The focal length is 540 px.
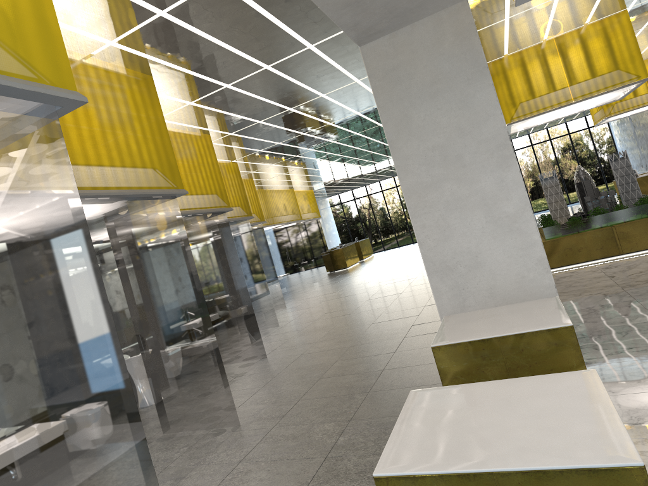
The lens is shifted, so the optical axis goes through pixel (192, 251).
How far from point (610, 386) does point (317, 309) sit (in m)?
14.1

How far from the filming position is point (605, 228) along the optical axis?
45.8 ft

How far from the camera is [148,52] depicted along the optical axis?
26.3ft

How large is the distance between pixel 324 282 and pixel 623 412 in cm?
2616

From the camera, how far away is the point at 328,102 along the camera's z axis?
14.0 m

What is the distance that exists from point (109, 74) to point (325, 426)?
19.4 ft

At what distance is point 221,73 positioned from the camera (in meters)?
9.71

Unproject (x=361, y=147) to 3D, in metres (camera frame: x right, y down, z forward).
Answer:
(7.39, -4.54, 23.68)

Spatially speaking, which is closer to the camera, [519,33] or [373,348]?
[373,348]

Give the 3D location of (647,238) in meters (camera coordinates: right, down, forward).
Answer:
(11.42, -0.33, 13.58)

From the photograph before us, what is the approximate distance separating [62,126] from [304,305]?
693 inches

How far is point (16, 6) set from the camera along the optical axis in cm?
330

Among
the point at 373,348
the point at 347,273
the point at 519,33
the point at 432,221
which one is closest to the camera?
the point at 432,221

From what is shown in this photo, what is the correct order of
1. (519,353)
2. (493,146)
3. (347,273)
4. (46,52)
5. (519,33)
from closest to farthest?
(46,52) → (519,353) → (493,146) → (519,33) → (347,273)

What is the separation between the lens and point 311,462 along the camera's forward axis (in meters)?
6.49

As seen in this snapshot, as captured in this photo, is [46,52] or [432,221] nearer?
[46,52]

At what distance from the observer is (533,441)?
3031mm

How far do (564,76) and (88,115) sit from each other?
42.7ft

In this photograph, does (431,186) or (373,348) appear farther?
(373,348)

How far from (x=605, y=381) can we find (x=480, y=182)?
311cm

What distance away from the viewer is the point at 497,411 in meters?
3.57

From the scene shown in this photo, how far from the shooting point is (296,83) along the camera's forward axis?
11628 mm

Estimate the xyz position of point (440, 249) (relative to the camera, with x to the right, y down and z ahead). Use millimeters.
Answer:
(3861, -25, 8431)
